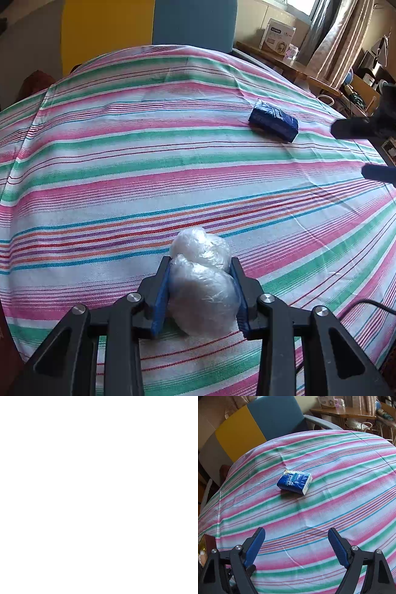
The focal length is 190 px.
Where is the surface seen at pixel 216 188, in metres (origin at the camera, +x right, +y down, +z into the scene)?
(0.016, -0.008, 0.169)

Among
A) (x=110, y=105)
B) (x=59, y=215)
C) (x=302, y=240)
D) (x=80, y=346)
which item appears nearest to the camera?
(x=80, y=346)

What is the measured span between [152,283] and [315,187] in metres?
0.22

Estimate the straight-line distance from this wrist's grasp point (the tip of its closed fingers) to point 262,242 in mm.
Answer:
56

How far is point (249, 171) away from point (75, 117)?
232mm

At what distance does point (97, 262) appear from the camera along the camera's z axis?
11.1 centimetres

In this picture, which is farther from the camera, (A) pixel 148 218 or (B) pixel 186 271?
(A) pixel 148 218

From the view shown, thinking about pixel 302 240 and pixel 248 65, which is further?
pixel 248 65

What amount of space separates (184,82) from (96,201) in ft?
0.77

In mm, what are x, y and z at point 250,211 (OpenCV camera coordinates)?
(47, 12, 163)

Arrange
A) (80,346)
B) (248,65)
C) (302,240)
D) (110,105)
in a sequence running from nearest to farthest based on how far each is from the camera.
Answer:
(80,346), (302,240), (110,105), (248,65)

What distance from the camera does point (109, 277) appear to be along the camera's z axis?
107 millimetres

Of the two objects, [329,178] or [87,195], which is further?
[329,178]

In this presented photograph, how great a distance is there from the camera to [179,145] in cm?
19.3

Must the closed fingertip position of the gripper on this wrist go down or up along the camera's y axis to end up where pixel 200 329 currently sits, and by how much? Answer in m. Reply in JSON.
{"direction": "down", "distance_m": 0.027}

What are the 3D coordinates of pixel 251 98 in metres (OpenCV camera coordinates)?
(0.099, -0.188, 0.304)

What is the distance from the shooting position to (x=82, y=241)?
4.57 inches

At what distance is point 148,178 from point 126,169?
0.92 inches

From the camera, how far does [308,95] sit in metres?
0.43

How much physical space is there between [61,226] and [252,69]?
44.4cm

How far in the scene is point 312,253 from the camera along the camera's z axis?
5.84 inches

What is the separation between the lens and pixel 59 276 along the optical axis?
0.10 metres

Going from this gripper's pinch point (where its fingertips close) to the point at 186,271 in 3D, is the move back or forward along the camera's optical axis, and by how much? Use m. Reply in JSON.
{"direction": "back", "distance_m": 0.038}

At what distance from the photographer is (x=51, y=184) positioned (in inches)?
5.29

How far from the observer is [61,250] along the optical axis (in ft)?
0.35

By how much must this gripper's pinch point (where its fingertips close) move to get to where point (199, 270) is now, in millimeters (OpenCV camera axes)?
(0, -8, -38)

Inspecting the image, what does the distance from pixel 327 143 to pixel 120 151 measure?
0.35m
